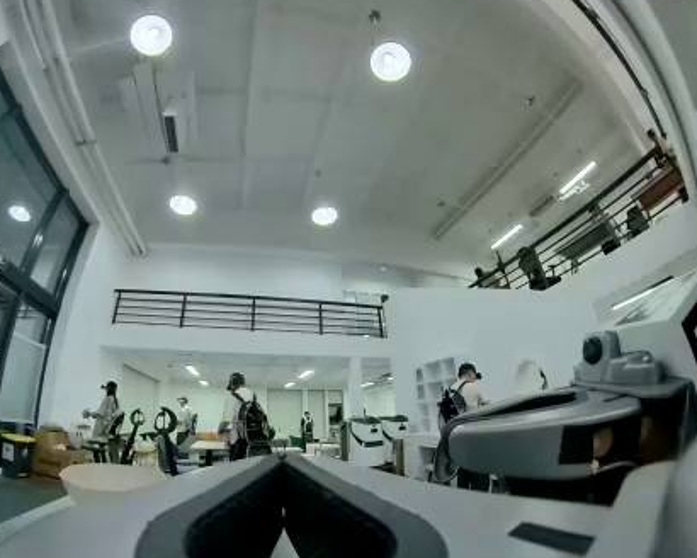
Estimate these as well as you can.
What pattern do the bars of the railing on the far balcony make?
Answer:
The dark bars run in horizontal lines, broken up by upright posts.
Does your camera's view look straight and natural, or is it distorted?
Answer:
It's distorted, with a wide-angle, fisheye-like bend that makes straight lines curve and tilt.
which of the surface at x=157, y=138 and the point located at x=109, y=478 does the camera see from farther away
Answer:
The surface at x=157, y=138
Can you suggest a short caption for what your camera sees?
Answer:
People with backpacks in a bright, high-ceilinged workspace with an upper level, seen from a gripper's camera.
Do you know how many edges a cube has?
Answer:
A cube has 12 edges.
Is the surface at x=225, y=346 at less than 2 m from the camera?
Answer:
Nope
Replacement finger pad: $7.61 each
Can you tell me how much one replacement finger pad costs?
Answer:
One replacement finger pad costs $7.61.
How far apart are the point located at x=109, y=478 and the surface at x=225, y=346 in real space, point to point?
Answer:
4.37 m
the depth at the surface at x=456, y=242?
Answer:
8.08 m
